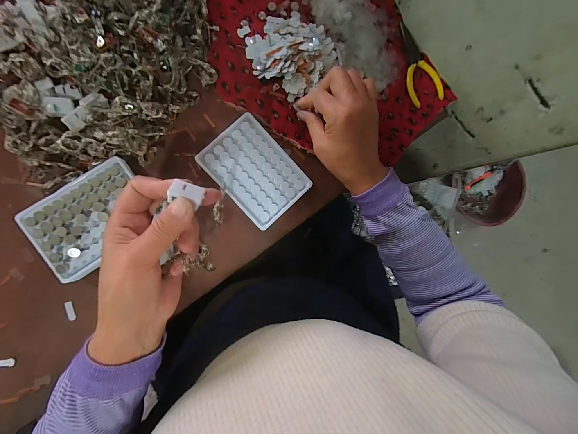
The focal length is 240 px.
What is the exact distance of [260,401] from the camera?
0.685 feet

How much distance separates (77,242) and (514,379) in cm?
44.9

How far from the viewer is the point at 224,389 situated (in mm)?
229

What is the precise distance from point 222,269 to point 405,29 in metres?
0.432

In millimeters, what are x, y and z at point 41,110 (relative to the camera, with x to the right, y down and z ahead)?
(-289, -124, 283)

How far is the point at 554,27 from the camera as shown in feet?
0.782

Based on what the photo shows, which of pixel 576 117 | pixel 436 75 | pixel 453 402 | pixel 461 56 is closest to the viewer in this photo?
pixel 453 402

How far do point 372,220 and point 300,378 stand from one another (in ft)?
0.650

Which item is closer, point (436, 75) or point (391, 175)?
point (391, 175)

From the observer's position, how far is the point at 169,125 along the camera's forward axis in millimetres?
316

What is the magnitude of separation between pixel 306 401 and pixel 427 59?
456 millimetres

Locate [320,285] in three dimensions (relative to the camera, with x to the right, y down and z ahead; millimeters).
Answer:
(51, 109, 388)

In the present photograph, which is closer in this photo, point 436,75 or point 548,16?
point 548,16

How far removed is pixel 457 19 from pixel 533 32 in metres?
0.085

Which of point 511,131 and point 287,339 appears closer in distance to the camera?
point 287,339

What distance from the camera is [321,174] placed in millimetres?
340

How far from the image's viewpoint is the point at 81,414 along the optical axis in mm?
203

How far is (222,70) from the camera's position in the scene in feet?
1.030

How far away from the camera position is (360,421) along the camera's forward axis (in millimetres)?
178

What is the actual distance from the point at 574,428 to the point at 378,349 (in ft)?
0.419

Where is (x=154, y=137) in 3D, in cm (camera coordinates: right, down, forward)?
(-17.2, -10.1, 31.1)

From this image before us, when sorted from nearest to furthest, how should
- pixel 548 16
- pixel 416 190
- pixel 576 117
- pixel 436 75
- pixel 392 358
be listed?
1. pixel 392 358
2. pixel 548 16
3. pixel 576 117
4. pixel 436 75
5. pixel 416 190

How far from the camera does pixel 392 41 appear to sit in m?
0.352
